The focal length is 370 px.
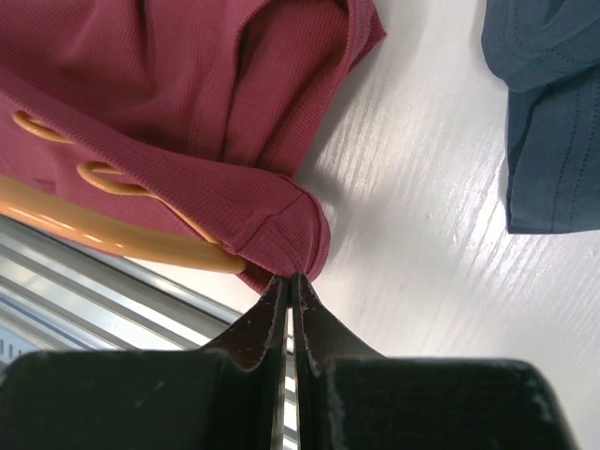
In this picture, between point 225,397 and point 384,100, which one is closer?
point 225,397

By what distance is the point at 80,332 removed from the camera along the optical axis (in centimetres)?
29.7

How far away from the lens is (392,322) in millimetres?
213

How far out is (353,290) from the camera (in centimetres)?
21.5

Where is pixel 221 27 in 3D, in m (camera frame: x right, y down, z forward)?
(-0.036, -0.093, 0.169)

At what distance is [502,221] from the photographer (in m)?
0.182

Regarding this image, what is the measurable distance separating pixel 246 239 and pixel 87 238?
5.3 cm

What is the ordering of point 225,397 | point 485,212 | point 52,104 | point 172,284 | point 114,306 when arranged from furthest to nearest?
1. point 114,306
2. point 172,284
3. point 485,212
4. point 52,104
5. point 225,397

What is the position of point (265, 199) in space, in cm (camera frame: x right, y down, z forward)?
(-1.5, -1.3, 16.3)

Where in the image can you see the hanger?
(94,228)

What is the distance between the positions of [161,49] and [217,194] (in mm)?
91

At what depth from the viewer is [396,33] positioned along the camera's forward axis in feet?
0.575

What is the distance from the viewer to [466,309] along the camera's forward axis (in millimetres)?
198

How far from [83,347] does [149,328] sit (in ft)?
0.243

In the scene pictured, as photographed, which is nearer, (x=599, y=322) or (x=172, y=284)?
(x=599, y=322)

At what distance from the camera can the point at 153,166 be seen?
146 mm

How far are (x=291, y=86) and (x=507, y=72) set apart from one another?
0.092 m

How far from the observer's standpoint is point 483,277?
19.1 centimetres
